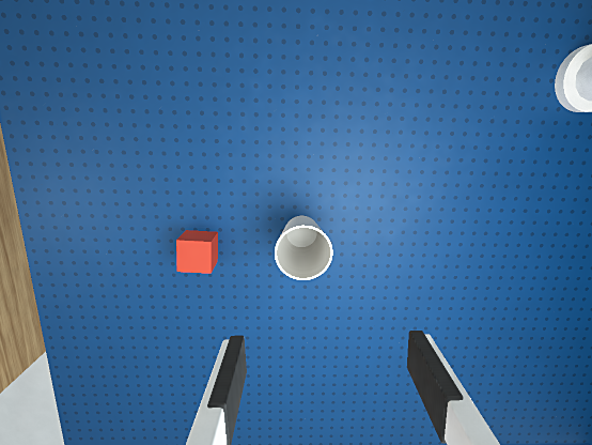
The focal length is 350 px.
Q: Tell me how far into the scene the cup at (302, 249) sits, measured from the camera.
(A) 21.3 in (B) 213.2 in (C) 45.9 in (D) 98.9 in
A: A
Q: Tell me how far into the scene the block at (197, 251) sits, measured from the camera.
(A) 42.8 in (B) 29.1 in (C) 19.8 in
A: C
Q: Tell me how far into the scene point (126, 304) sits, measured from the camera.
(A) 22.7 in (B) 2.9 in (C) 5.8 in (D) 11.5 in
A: A
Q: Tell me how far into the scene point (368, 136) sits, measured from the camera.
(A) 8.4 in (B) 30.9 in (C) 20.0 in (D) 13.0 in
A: C
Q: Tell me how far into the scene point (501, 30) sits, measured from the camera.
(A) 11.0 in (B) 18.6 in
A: B
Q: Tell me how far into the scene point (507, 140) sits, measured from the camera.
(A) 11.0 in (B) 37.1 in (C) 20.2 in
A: C
